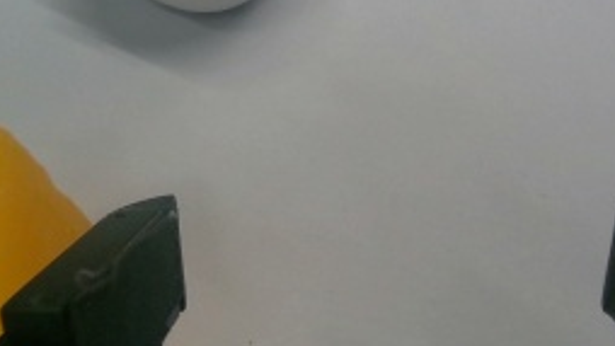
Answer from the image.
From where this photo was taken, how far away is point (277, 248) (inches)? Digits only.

7.8

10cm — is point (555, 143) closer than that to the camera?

no

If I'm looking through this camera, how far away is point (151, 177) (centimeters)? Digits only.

22.3

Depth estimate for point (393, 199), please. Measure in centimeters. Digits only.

20.5

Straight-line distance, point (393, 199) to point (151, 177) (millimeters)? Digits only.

100

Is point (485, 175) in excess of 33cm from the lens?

no

